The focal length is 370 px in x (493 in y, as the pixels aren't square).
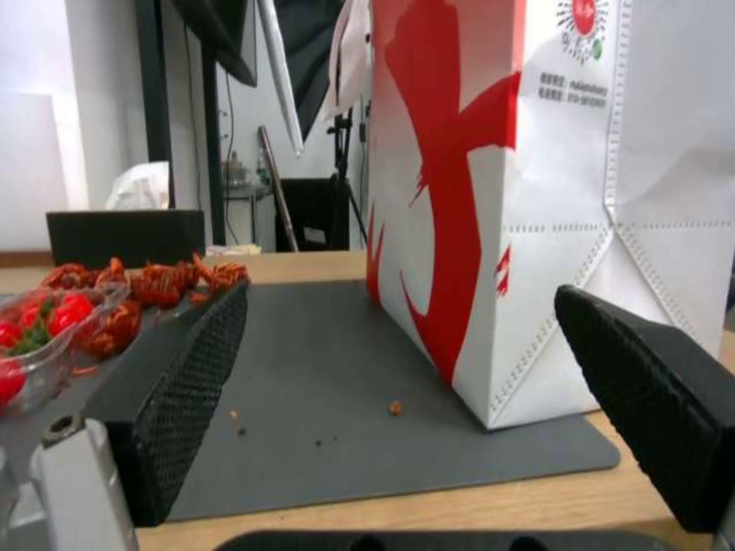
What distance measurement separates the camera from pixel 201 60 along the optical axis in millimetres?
1131

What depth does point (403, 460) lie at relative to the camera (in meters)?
0.20

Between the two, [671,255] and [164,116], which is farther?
[164,116]

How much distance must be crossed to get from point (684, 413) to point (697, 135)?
0.759 ft

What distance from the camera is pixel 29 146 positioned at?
2.152 feet

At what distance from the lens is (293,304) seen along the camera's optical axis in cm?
47.6

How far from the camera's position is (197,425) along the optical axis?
8.9 centimetres

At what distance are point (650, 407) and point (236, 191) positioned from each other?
1.76m

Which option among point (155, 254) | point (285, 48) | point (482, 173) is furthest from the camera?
point (285, 48)

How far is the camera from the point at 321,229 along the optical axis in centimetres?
247.9

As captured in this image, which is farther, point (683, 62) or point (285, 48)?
point (285, 48)

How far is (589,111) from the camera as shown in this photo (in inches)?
8.38

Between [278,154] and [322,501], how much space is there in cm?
256.9

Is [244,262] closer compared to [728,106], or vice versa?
[728,106]

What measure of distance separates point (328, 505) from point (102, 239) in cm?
65.1

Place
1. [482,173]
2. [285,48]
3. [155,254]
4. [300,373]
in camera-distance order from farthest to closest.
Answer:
[285,48] → [155,254] → [300,373] → [482,173]

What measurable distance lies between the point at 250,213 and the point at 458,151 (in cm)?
160.8

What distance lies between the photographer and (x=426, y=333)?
28.9cm

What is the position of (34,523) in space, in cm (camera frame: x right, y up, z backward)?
(-5.1, -2.9, -5.7)

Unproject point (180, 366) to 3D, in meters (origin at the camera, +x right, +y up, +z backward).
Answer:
(-0.041, -0.015, -0.081)

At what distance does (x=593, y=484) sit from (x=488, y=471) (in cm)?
5.1

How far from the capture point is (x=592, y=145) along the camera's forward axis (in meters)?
0.22

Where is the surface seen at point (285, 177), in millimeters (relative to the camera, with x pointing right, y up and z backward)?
(-576, 524, -2627)
